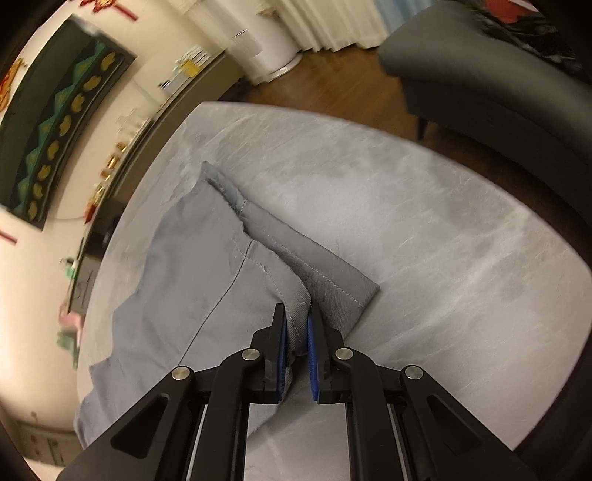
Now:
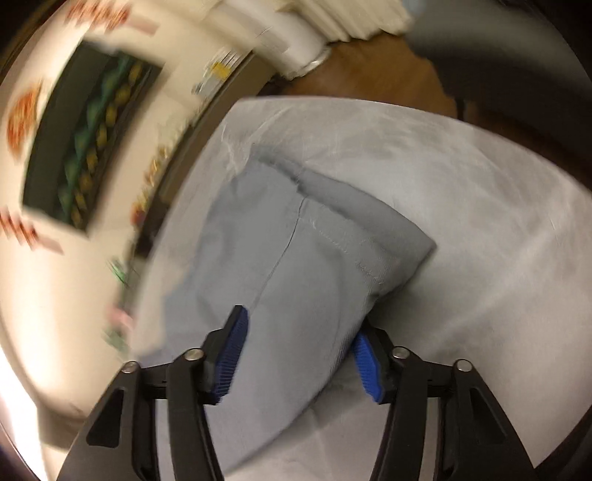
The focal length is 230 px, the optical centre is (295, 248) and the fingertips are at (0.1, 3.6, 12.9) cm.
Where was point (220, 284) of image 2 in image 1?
[164, 307]
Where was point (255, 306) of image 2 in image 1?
[196, 336]
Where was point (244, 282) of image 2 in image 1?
[186, 309]
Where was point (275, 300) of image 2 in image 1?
[219, 332]
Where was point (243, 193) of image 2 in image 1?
[189, 215]
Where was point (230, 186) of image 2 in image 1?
[177, 207]
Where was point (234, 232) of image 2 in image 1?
[178, 254]
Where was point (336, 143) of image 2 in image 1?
[292, 157]
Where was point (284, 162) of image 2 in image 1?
[231, 189]
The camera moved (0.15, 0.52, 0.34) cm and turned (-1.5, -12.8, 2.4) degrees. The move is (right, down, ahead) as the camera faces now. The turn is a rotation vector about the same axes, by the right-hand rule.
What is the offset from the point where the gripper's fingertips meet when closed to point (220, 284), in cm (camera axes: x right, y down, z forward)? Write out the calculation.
Same point in image 1: (164, 307)
Lens distortion: too large to triangulate
Depth ≈ 22.2 cm
Right of the camera ≈ -7.6 cm
Down from the camera ≈ 3.7 cm
From the fingertips = (right, down, depth) - fingertips = (-7.6, 3.7, 22.2) - (0.1, 3.6, 12.9) = (-7.7, 0.1, 9.3) cm
Between the fingers? no
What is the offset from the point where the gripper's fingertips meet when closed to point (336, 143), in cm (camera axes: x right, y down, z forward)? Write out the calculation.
Same point in image 1: (292, 157)
Lens distortion: small
Without the rotation = (292, 157) rotated by (1.5, 12.8, -2.4) degrees = (340, 147)
Shift in x = 340 - 336 = 4 px, too small to triangulate
Depth ≈ 16.9 cm
Right of the camera ≈ 3.3 cm
Down from the camera ≈ -8.5 cm
From the fingertips = (right, down, depth) - fingertips = (3.3, -8.5, 16.9) - (0.1, 3.6, 12.9) = (3.2, -12.1, 4.0) cm
Between the fingers? no
